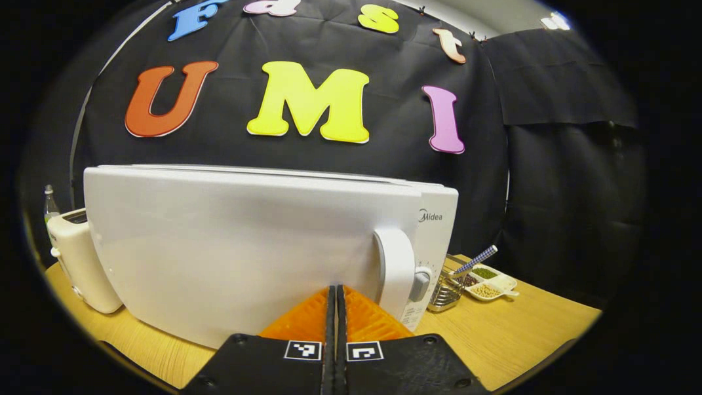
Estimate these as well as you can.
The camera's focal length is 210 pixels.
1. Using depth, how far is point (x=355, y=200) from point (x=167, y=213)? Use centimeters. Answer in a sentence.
The distance of point (x=355, y=200) from point (x=167, y=213) is about 14.0 cm.
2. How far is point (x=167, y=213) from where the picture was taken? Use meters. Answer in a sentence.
Point (x=167, y=213) sits 0.107 m from the camera.
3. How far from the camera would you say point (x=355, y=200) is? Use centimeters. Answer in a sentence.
Point (x=355, y=200) is at a depth of 14.3 cm.
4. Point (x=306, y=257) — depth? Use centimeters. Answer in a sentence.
Relative to the camera, point (x=306, y=257) sits at a depth of 13.9 cm.
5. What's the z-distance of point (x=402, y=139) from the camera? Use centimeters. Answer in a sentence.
In camera coordinates, point (x=402, y=139) has a depth of 61.9 cm.
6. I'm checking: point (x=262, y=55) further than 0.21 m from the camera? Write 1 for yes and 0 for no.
1
